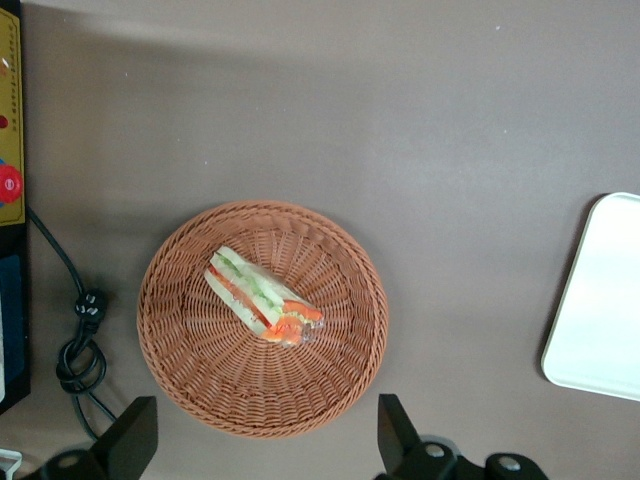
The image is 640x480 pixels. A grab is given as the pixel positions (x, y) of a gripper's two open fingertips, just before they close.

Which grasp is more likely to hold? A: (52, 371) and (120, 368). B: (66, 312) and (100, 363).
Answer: A

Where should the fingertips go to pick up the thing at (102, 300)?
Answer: [[75, 324], [110, 381]]

